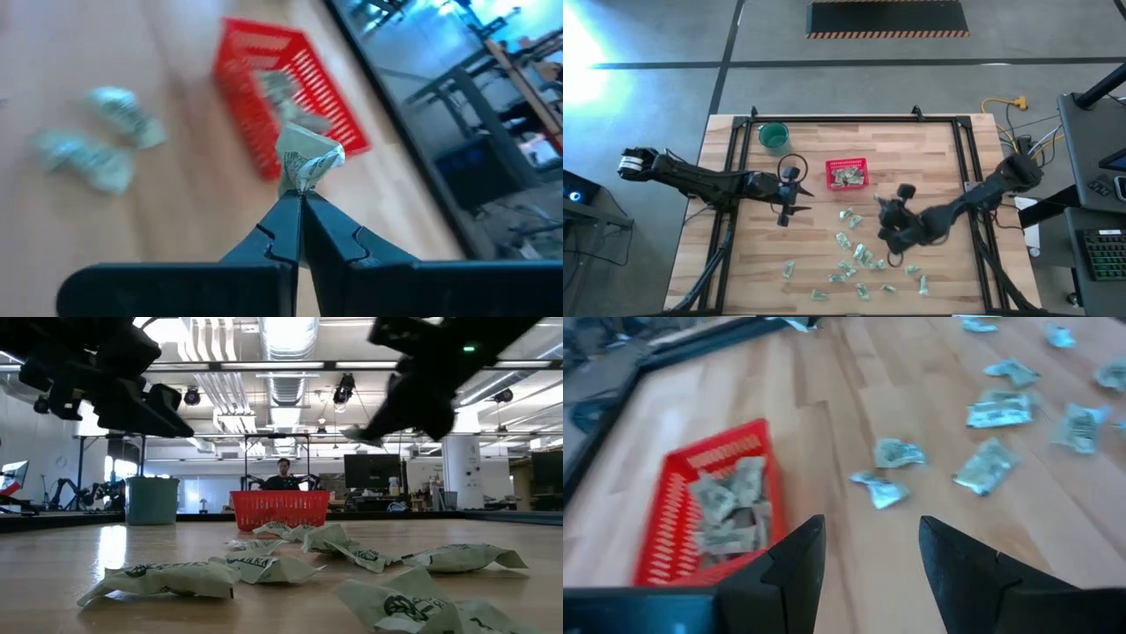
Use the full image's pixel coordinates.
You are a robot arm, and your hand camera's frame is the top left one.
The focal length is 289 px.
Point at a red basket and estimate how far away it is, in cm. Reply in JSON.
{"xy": [290, 84], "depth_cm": 29.7}
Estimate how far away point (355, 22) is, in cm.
304.6
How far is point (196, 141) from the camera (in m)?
0.238
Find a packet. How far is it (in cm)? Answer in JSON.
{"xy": [307, 158], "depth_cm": 11.0}
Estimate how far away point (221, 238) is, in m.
0.212
